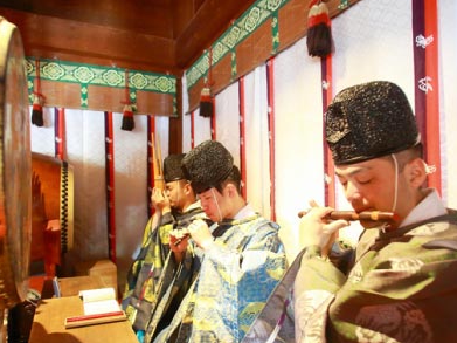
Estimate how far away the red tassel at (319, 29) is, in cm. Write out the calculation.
Edges: (317, 1), (320, 57)
Physical size ≈ 28.2 cm
Size in the image = √((320 - 317)² + (57 - 1)²) = 56 px
Focal length ≈ 330 px
Depth = focal length × physical size / size in the image = 330 × 28.2 / 56 = 166.2 cm
